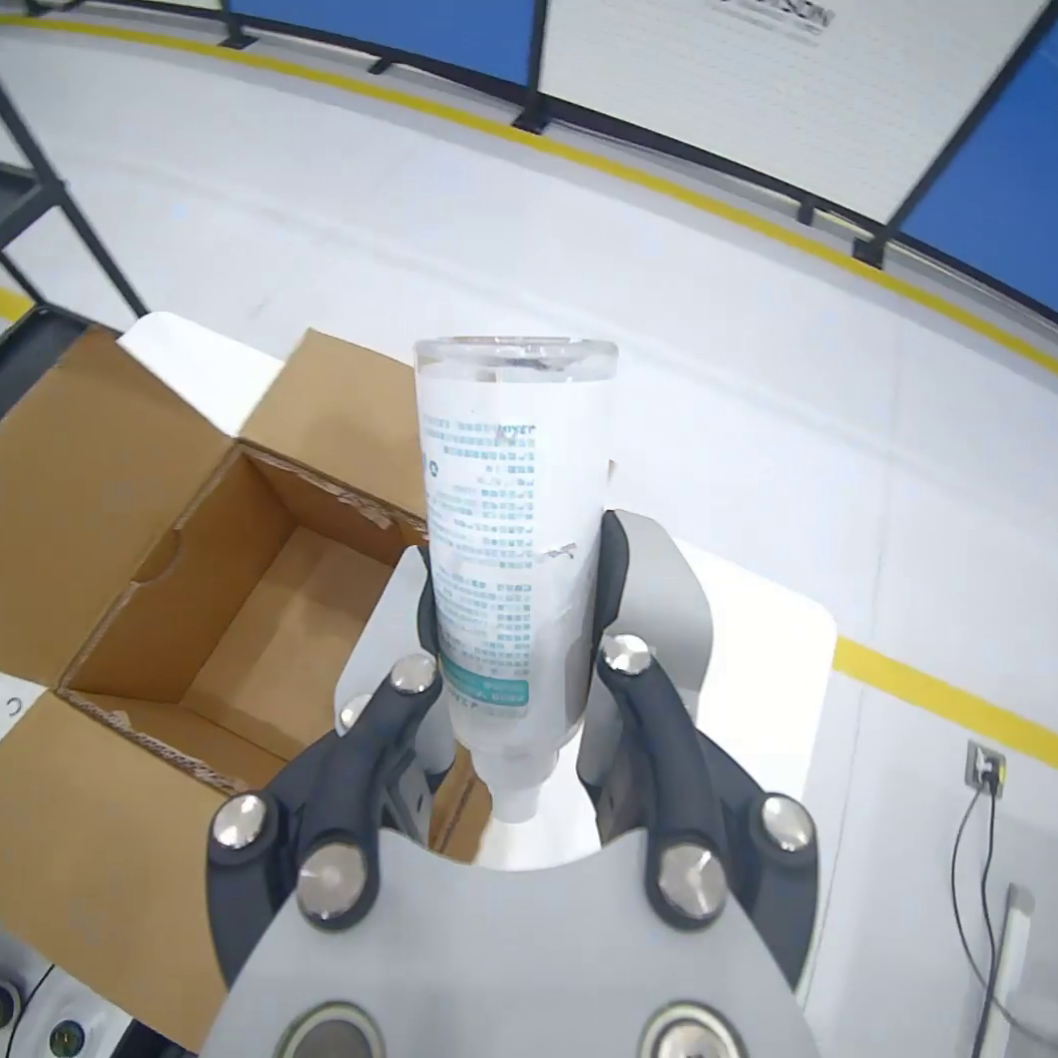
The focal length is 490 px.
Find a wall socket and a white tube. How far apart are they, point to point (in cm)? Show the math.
Wall socket: pixel (979, 754), depth ~ 114.4 cm
White tube: pixel (512, 413), depth ~ 8.4 cm
Offset in the image plane ~ 123.1 cm
Depth offset = 114.4 - 8.4 = 106.0 cm
Distance = sqrt(offset in the image plane**2 + depth offset**2) = sqrt(123.1**2 + 106.0**2) = 162.4 cm
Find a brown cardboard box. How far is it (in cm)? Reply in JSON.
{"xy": [191, 582], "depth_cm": 41.2}
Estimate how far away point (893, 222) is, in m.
1.76
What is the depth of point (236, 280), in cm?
143.2
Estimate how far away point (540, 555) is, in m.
0.10
